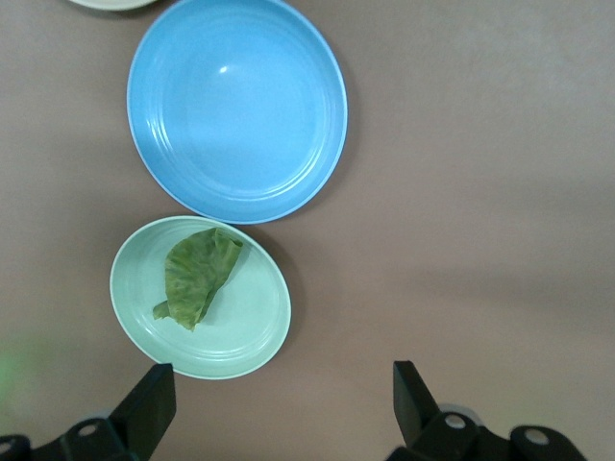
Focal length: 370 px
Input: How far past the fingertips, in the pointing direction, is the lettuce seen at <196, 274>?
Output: 8.7 inches
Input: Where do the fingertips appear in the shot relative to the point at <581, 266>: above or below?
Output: below
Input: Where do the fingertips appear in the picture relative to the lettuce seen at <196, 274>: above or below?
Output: below
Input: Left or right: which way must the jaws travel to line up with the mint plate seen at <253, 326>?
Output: left
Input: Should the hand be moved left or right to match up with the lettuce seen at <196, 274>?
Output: left
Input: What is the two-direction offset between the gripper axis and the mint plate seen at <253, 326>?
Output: left 2.0 inches; down 2.9 inches
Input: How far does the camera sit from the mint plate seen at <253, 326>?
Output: 16.3 inches
